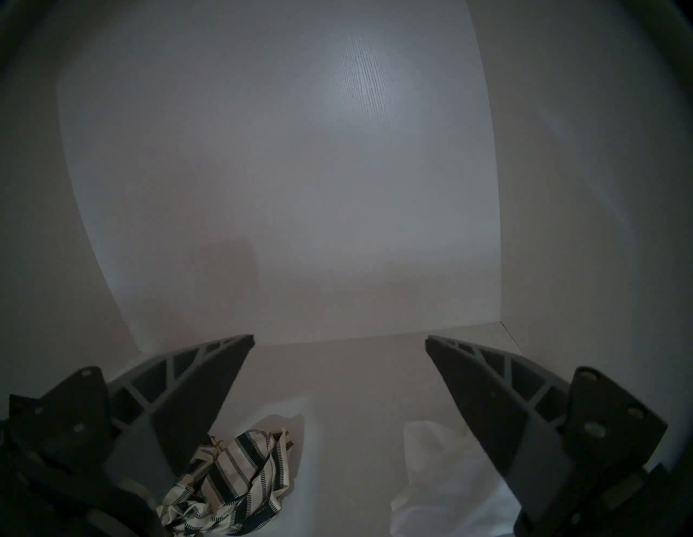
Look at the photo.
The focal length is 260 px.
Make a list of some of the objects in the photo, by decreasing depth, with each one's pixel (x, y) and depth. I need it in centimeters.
- striped cloth: [236, 488]; 25.7 cm
- white cloth: [454, 488]; 23.1 cm

